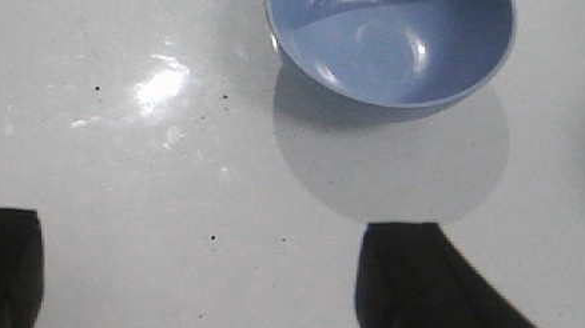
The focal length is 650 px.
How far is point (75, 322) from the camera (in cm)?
33.1
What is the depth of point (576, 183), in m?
0.36
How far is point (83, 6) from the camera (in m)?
0.43
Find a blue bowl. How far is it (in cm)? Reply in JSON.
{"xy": [387, 6], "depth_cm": 41.5}
